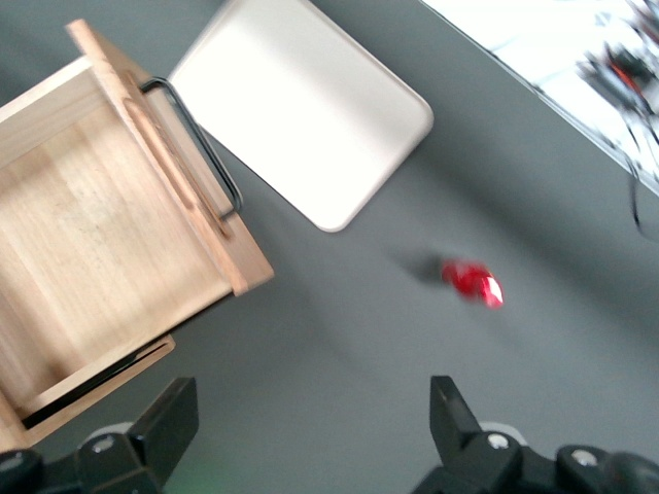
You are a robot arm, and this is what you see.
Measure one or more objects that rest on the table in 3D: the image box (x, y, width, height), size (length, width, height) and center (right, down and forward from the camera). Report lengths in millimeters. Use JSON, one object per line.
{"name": "red shiny object", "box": [442, 259, 62, 50], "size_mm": [59, 49, 147], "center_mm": [215, 51, 589]}

